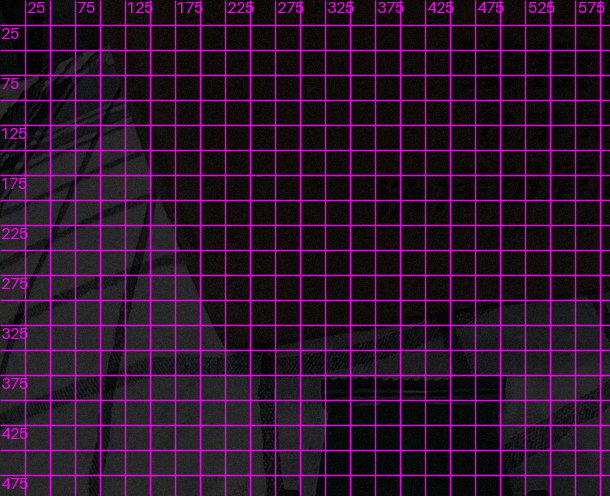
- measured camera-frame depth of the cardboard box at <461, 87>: 10.2 cm
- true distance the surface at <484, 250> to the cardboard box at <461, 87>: 5.4 cm
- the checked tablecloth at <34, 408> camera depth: 16.4 cm
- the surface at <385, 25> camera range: 9.2 cm
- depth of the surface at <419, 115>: 10.7 cm
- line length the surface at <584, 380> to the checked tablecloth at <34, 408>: 19.3 cm
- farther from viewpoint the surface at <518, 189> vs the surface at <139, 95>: the surface at <518, 189>
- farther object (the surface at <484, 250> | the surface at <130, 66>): the surface at <484, 250>
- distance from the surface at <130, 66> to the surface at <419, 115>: 6.2 cm
